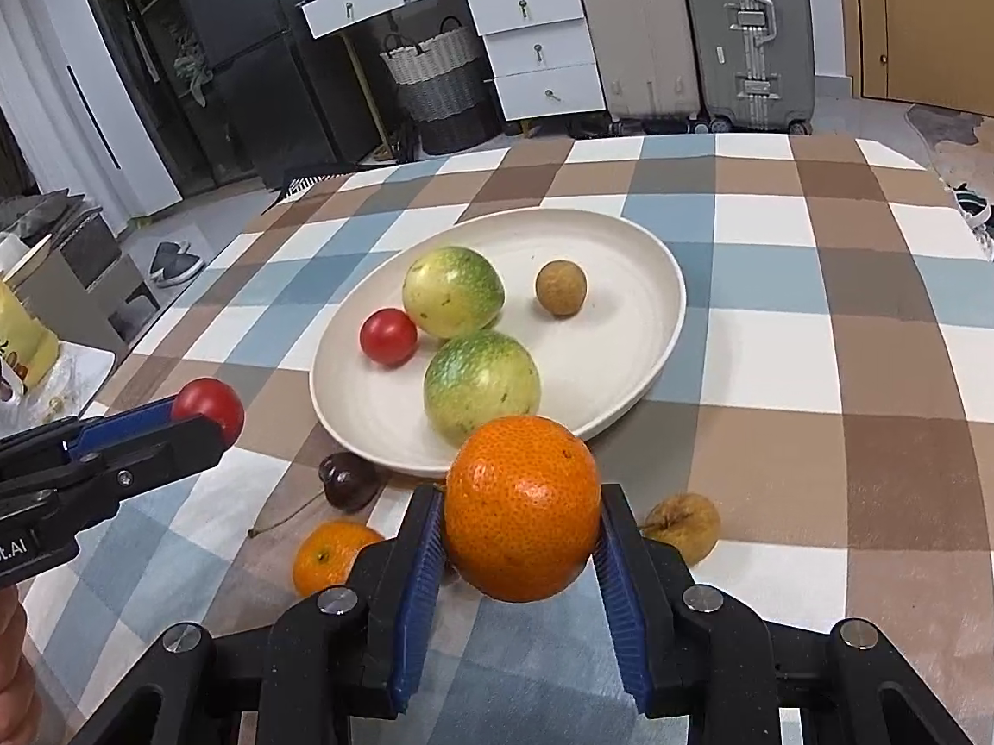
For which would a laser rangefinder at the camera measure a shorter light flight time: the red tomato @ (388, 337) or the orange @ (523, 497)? the orange
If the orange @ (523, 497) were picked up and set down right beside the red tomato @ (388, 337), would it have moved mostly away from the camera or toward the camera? away from the camera
